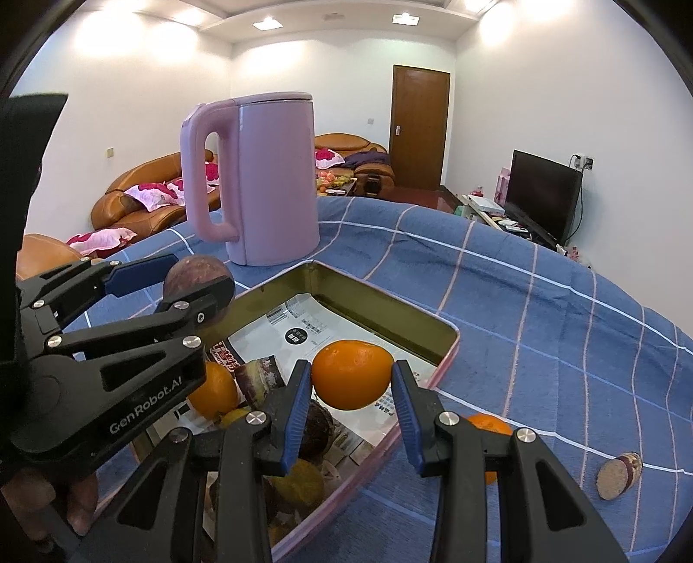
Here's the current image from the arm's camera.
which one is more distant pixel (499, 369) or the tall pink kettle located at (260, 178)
tall pink kettle located at (260, 178)
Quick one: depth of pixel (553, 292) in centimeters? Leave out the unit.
22.9
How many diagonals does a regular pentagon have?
Five diagonals
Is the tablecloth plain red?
No, it isn't.
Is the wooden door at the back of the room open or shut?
The wooden door is shut.
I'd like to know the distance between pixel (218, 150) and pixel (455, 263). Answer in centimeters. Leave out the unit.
29.9
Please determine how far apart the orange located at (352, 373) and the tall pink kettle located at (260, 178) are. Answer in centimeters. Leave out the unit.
24.6
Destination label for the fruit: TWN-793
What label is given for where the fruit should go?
The fruit should go to the place labelled TWN-793.
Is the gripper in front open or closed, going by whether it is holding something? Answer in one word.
Closed
